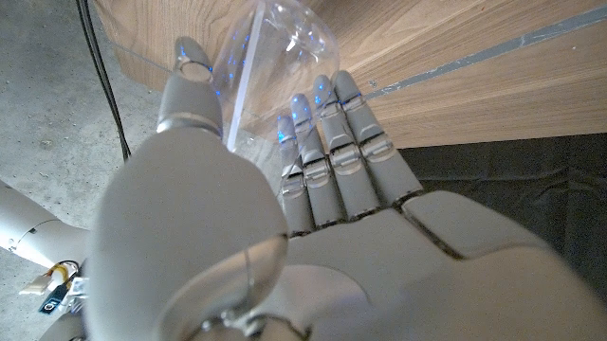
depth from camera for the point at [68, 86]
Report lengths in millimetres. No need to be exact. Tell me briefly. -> The camera is 641 mm from the point at [68, 86].
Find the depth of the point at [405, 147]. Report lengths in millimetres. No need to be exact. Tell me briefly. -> The depth is 614 mm.
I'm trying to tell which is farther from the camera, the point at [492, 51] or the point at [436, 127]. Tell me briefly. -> The point at [436, 127] sits farther back.
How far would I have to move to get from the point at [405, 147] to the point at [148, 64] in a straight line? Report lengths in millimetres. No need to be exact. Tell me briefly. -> ~741 mm
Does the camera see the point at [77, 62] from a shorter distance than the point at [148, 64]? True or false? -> False.
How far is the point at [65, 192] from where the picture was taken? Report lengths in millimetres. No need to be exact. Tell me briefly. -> The point at [65, 192] sits about 633 mm away.
